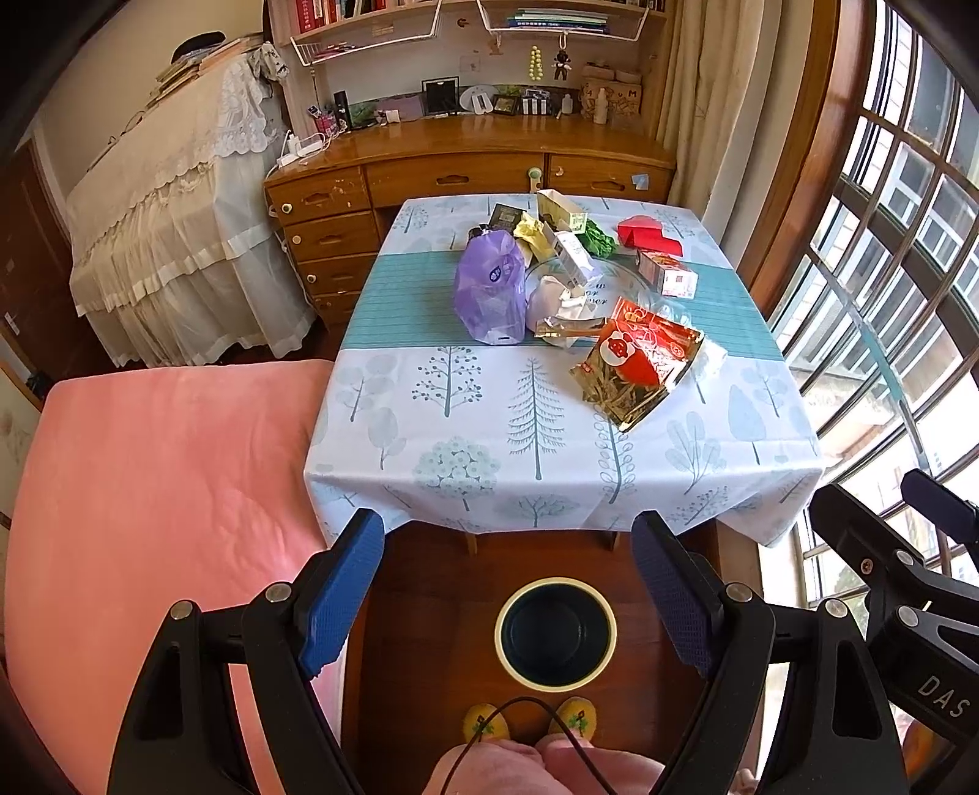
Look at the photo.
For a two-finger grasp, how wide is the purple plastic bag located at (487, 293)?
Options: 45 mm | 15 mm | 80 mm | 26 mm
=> 80 mm
